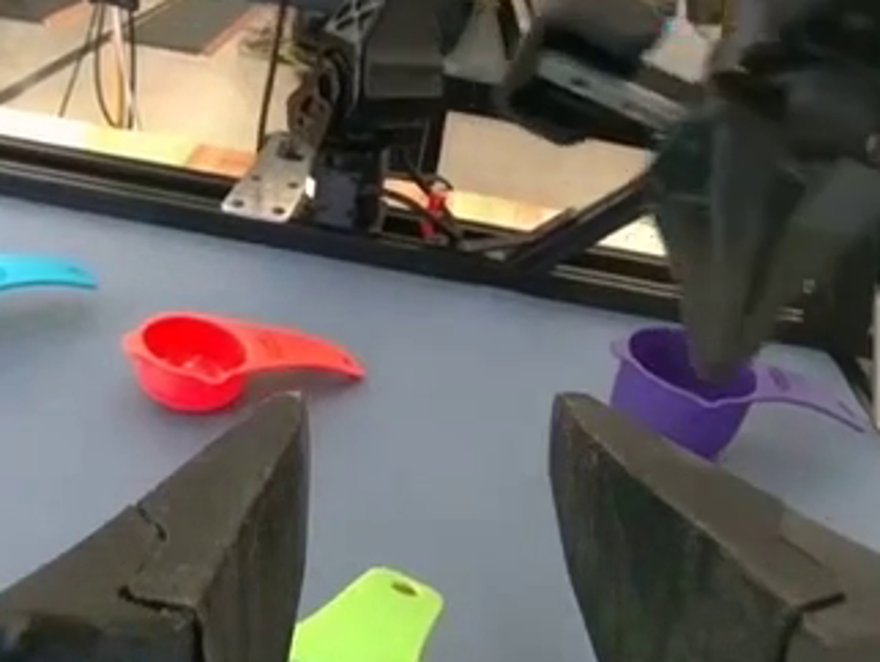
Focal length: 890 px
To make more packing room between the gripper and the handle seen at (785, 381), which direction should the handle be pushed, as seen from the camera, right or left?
Right
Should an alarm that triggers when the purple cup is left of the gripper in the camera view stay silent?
Yes
